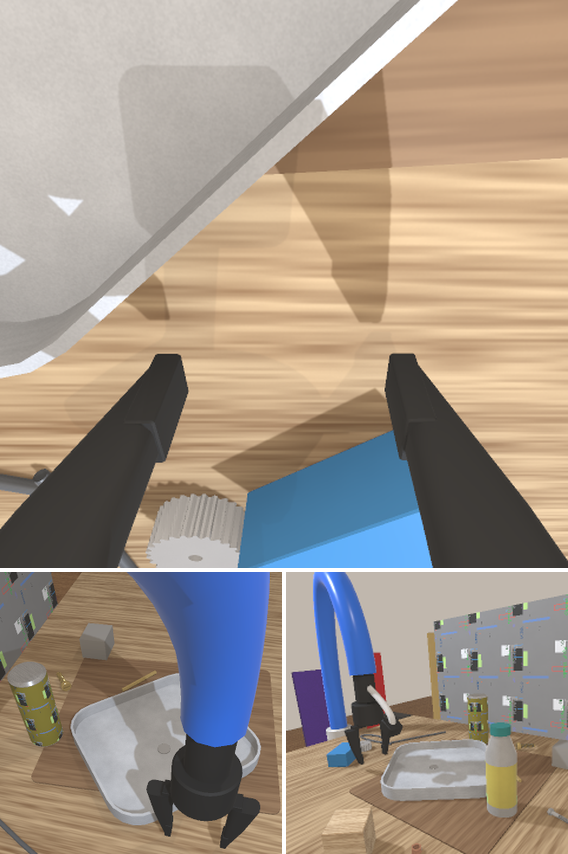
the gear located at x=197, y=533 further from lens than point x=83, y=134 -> yes
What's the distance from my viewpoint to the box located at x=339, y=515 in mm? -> 152
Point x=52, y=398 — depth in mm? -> 161
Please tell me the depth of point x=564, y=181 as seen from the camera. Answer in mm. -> 100
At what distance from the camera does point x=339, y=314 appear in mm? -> 130
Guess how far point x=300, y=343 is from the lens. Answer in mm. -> 138
